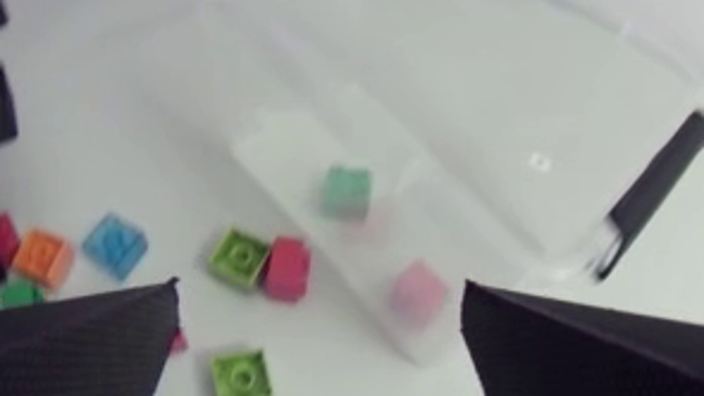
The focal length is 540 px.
Say the depth of point (526, 263). No need to be exact. Tell me briefly.
Answer:
Its depth is about 17 cm.
Say the depth of point (297, 306). No need to be exact. Tell me briefly.
Answer:
Somewhere near 35 cm.
Distance of point (206, 385) from the lens? No need to be exact. Tell me briefly.
Answer:
31 cm from the camera.
Quick one: depth of point (266, 356)? No need to be exact. Tell me briefly.
Answer:
I'd estimate 32 cm.
Nearer to camera: point (414, 175), or point (655, 232)? Tell me briefly.
Answer:
It looks like point (414, 175) is nearer.
So how far away from us is point (127, 194) in this picture? No need to be exact. Tell me briefly.
Answer:
Looks like 38 cm.
